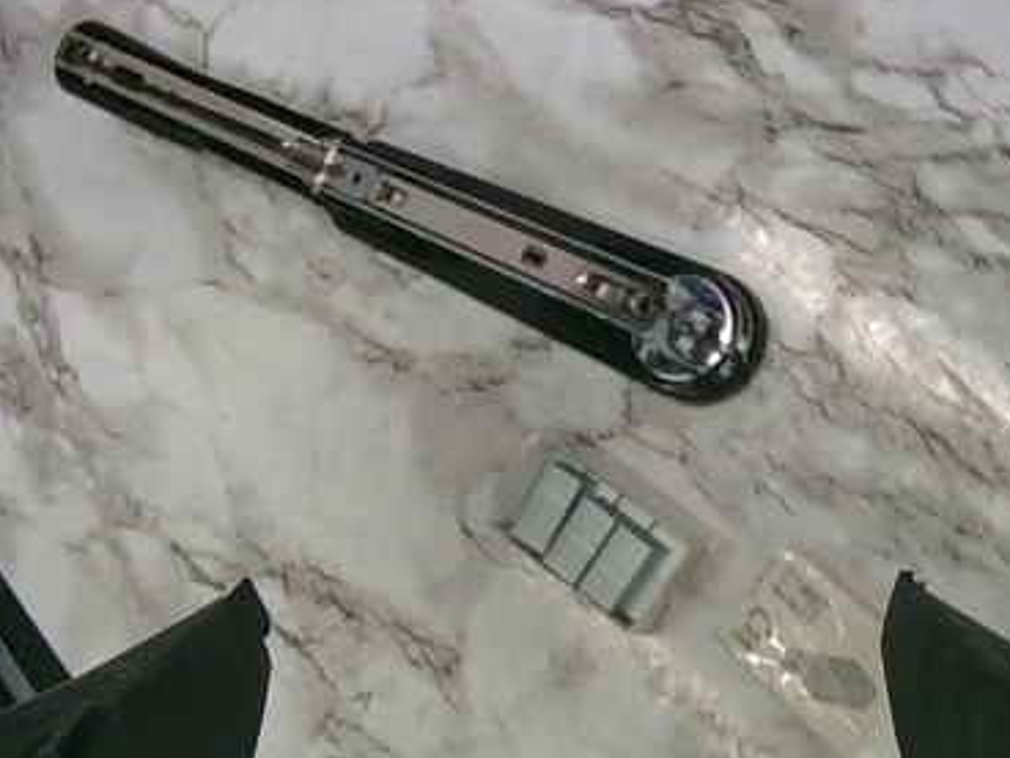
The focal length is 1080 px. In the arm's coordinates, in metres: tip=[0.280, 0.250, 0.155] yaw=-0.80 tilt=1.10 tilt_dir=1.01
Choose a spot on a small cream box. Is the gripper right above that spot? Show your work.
Small cream box: at (808, 652)
Going straight down, the gripper lands at: (802, 639)
Offset right in the image: about 0.001 m
Offset up in the image: about -0.004 m
Image right, in the arm's axes = (cos(yaw), sin(yaw)) = (cos(-0.80), sin(-0.80)) = (0.697, -0.717)
Image up, in the arm's axes = (-sin(yaw), cos(yaw)) = (0.717, 0.697)
Move = offset right * image right + offset up * image up = 0.001 * (0.697, -0.717) + (-0.004) * (0.717, 0.697) = (-0.002, -0.004) m
New position = tip + move = (0.280, 0.250) + (-0.002, -0.004) = (0.278, 0.246) m
Length of the move = sqrt((-0.002)^2 + (-0.004)^2) = 0.004 m
Lined up (within 0.02 m)? 0.004 < 0.02, so yes
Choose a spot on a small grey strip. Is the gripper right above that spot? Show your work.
Small grey strip: at (599, 542)
Going straight down, the gripper lands at: (802, 639)
Offset right in the image: about -0.056 m
Offset up in the image: about 0.027 m
Image right, in the arm's axes = (cos(yaw), sin(yaw)) = (cos(-0.80), sin(-0.80)) = (0.697, -0.717)
Image up, in the arm's axes = (-sin(yaw), cos(yaw)) = (0.717, 0.697)
Move = offset right * image right + offset up * image up = -0.056 * (0.697, -0.717) + 0.027 * (0.717, 0.697) = (-0.020, 0.059) m
New position = tip + move = (0.280, 0.250) + (-0.020, 0.059) = (0.260, 0.309) m
Length of the move = sqrt((-0.020)^2 + 0.059^2) = 0.062 m
Lined up (within 0.02 m)? 0.062 >= 0.02, so no
